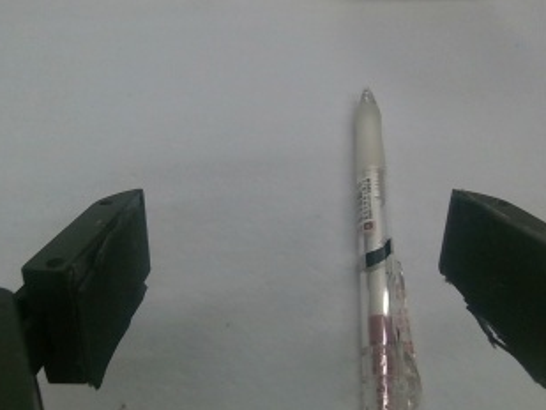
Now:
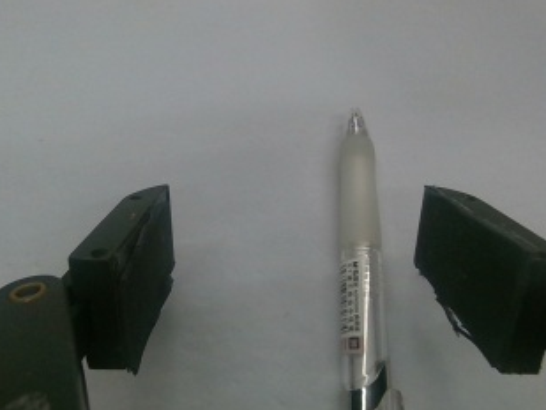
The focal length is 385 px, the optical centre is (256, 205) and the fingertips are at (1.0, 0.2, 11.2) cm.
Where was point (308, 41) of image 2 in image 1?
[328, 42]
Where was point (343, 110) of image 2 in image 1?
[356, 90]
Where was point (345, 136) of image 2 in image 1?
[358, 104]
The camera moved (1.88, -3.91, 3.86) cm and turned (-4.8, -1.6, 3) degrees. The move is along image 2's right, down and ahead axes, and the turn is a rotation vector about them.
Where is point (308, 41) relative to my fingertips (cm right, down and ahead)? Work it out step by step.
Match in image 1: (328, 42)
Lens distortion: small
Without the rotation = (328, 42) rotated by (4.8, 1.6, -3) degrees = (332, -3)
Disparity in y = -3 - 41 = -44 px
Pixels from centre = -3 - 205 = -208 px
Depth = (focal length * move down - pixels from centre * move ahead) / disparity = (385 * (-3.91) - (-208) * 3.86) / (-44) = (-1505.35 - (-802.88)) / (-44) = -702.47 / (-44) = 16.0 cm
Right of the camera = (x - centre x) * depth / focal length = (308 - 256) * 16.0 / 385 = 2.2 cm
Down from the camera = (y - centre y) * depth / focal length = (41 - 205) * 16.0 / 385 = -6.8 cm
From the fingertips = (right, down, depth) - fingertips = (2.2, -6.8, 16.0) - (1.0, 0.2, 11.2) = (1.2, -7.0, 4.8) cm
If I closed now, would that point be between the fingertips? no
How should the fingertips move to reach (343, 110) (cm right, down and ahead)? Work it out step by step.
Match in image 1: (356, 90)
Lens distortion: small
Without the rotation = (356, 90) rotated by (4.8, 1.6, -3) degrees = (363, 47)
Disparity in y = 47 - 110 = -63 px
Pixels from centre = 47 - 205 = -158 px
Depth = (focal length * move down - pixels from centre * move ahead) / disparity = (385 * (-3.91) - (-158) * 3.86) / (-63) = (-1505.35 - (-609.88)) / (-63) = -895.47 / (-63) = 14.2 cm
Right of the camera = (x - centre x) * depth / focal length = (343 - 256) * 14.2 / 385 = 3.2 cm
Down from the camera = (y - centre y) * depth / focal length = (110 - 205) * 14.2 / 385 = -3.5 cm
From the fingertips = (right, down, depth) - fingertips = (3.2, -3.5, 14.2) - (1.0, 0.2, 11.2) = (2.2, -3.7, 3.0) cm
If I closed now, would that point be between the fingertips? no
